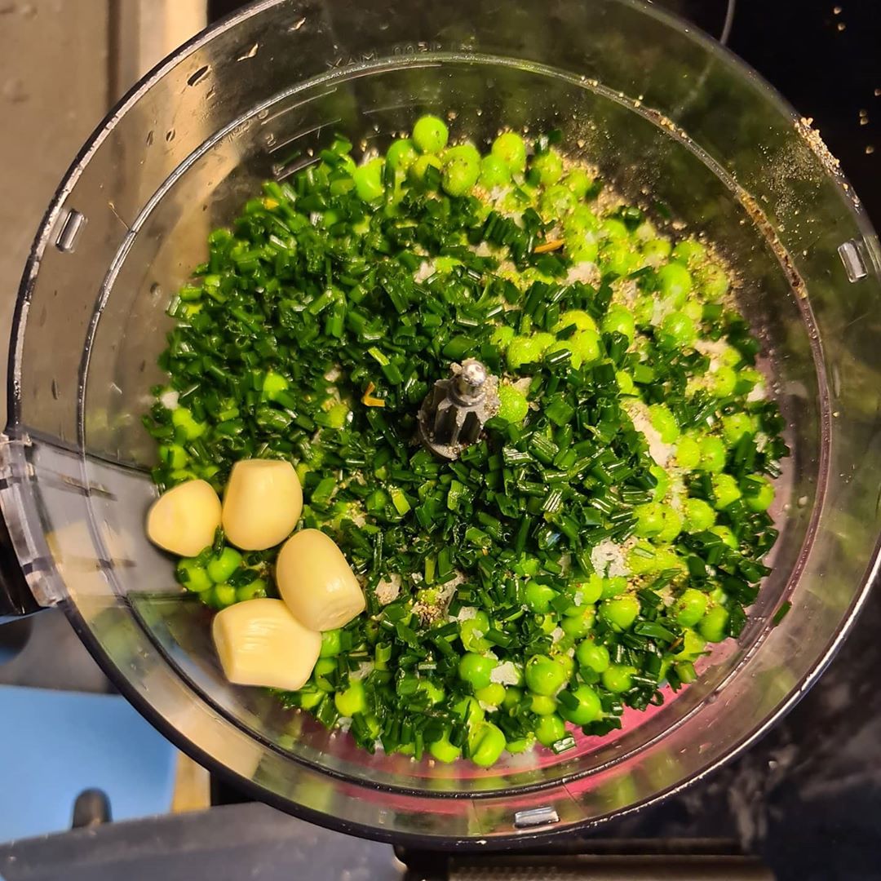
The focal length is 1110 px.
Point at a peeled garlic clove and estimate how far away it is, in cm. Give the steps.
Pixel: (264, 645)
Edges: (212, 622), (314, 666)
Span in the image = √((314 - 212)² + (666 - 622)²) = 111 px
Real span ≈ 2.1 cm
Depth = focal length · real span / span in the image = 1110 · 2.1 / 111 = 21.0 cm
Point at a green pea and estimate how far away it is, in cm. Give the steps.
Pixel: (460, 169)
Edges: (453, 195), (468, 143)
Span in the image = √((468 - 453)² + (195 - 143)²) = 54 px
Real span ≈ 1.1 cm
Depth = focal length · real span / span in the image = 1110 · 1.1 / 54 = 22.6 cm
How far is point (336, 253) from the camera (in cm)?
22.3
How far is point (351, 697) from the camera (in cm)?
21.6
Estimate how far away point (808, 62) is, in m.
0.247
